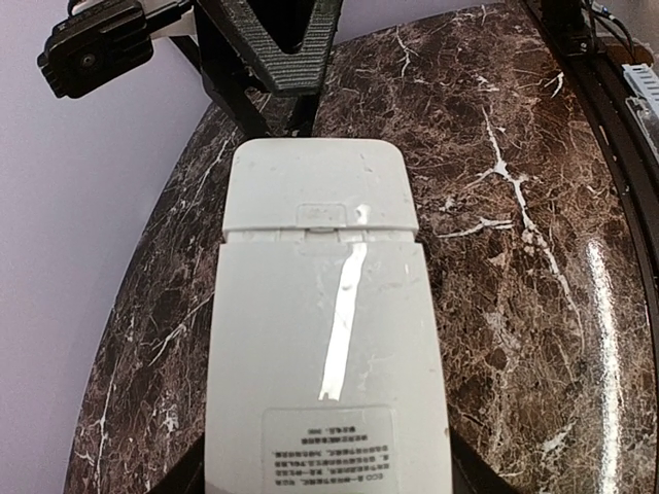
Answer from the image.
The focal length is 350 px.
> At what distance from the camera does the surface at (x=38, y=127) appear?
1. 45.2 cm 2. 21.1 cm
1. 45.2 cm
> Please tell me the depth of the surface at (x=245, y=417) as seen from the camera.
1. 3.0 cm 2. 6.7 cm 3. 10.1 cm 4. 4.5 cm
2. 6.7 cm
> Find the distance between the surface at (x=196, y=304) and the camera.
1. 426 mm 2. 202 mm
1. 426 mm
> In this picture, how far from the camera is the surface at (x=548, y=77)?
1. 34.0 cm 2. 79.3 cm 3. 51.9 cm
1. 34.0 cm
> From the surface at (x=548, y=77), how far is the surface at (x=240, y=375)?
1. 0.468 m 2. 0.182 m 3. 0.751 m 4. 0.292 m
1. 0.468 m
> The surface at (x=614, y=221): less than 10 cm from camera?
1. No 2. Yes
1. No
